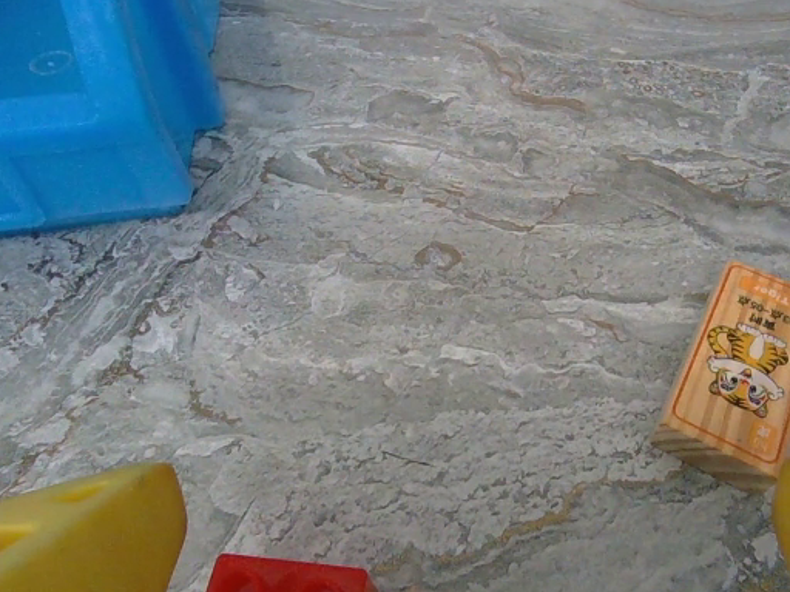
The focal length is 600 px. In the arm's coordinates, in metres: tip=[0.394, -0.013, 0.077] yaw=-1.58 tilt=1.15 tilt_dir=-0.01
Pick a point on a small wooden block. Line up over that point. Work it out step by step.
Small wooden block: at (727, 423)
Going straight down, the gripper lands at: (477, 581)
Error right in the picture ≈ 0.062 m
Error up in the picture ≈ 0.032 m
Picture right, in the arm's axes = (cos(yaw), sin(yaw)) = (cos(-1.58), sin(-1.58)) = (-0.009, -1.000)
Picture up, in the arm's axes = (-sin(yaw), cos(yaw)) = (1.000, -0.009)
Move = error right * picture right + error up * picture up = 0.062 * (-0.009, -1.000) + 0.032 * (1.000, -0.009) = (0.031, -0.062) m
Goal = tip + move = (0.394, -0.013) + (0.031, -0.062) = (0.425, -0.075) m
Distance to move = sqrt(0.031^2 + (-0.062)^2) = 0.069 m
Lined up before the move (within 0.02 m)? 0.069 >= 0.02, so no
